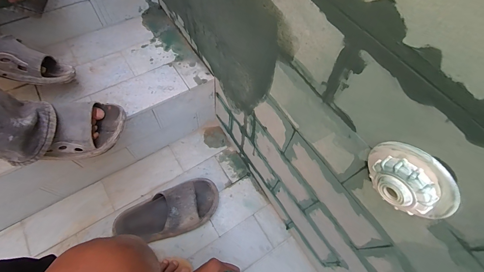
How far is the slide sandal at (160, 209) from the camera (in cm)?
61.1
